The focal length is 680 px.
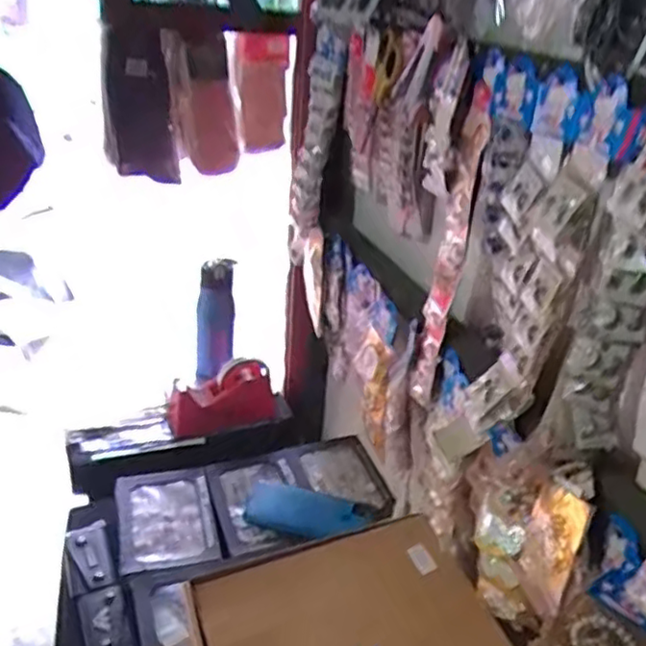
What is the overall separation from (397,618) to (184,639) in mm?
239

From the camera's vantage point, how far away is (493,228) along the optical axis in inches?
21.79

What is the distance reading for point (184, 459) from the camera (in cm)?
98.8

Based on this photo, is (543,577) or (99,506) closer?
(543,577)

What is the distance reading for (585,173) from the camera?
0.444 meters

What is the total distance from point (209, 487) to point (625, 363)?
627 mm

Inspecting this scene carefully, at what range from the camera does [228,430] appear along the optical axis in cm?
105.7

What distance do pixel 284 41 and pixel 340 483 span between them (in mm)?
700

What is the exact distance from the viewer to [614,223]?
1.354ft

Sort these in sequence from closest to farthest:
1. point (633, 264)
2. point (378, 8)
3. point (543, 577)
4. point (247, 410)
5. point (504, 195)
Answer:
point (633, 264)
point (543, 577)
point (504, 195)
point (378, 8)
point (247, 410)

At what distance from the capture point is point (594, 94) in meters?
0.434

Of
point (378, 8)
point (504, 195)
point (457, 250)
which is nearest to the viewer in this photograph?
point (504, 195)

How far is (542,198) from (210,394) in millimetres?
681

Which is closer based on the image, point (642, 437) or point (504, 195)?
point (642, 437)

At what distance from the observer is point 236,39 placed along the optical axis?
104.2 centimetres

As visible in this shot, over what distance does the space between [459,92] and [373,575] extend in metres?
0.457

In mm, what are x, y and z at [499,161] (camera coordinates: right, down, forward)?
(136, -125, 522)

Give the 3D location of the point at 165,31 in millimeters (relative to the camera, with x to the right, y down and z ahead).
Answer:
(-229, -424, 986)

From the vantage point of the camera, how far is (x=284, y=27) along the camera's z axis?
1079 millimetres

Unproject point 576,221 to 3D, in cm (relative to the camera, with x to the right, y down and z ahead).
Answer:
(16.7, -6.7, 44.8)

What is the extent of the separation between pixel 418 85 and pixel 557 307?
25.5cm

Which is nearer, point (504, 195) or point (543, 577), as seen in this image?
point (543, 577)

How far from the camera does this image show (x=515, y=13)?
22.33 inches
